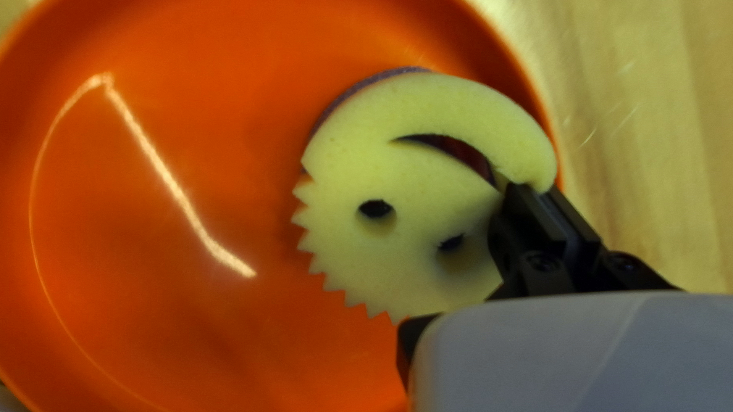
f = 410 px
Operator: The red plate at (153, 90) — depth?
Robot: Approximately 16.0 cm
Operator: how far away is the spot at pixel (395, 380) from the camera in this shot
Robot: Approximately 23.6 cm
Operator: Does the spot at pixel (32, 183) fall at a range of less than 30 cm from the camera? Answer yes or no.
Robot: Yes
Operator: Estimate depth: the sponge at (420, 191).
Robot: Approximately 14.8 cm
Operator: the spot at pixel (366, 358) or the spot at pixel (37, 116) nearer to camera
Robot: The spot at pixel (37, 116)
Operator: At what distance from the camera does the spot at pixel (37, 166) appear?
Robot: Approximately 16.0 cm
Operator: How far off is the spot at pixel (522, 99) from whoever took this picture?
Robot: Approximately 16.7 cm
